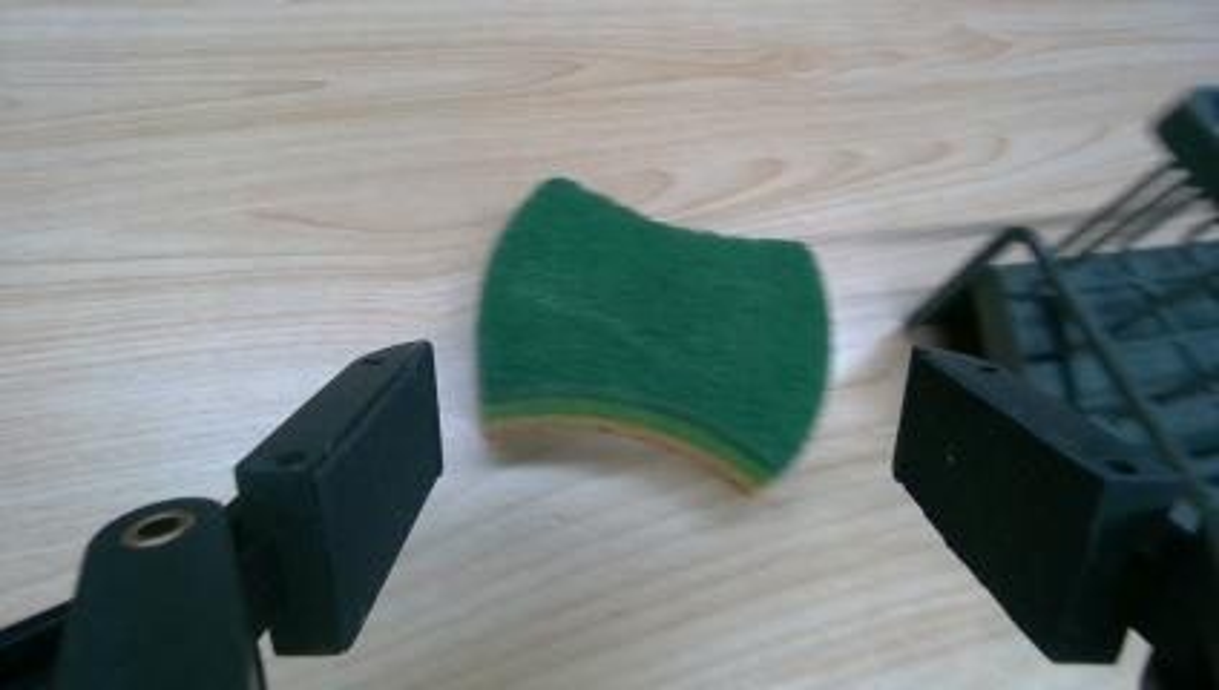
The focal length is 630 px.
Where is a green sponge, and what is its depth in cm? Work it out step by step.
Position in the image: (654, 323)
Edge pixels: (485, 295), (826, 374)
Size in pixels = sqrt((826 - 485)^2 + (374 - 295)^2) = 350 px
Physical size ≈ 9.7 cm
Distance from the camera = focal length * physical size / size in pixels = 630 * 9.7 / 350 = 17.5 cm
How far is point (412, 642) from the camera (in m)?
0.151
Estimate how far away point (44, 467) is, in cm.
15.4
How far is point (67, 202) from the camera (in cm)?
18.7
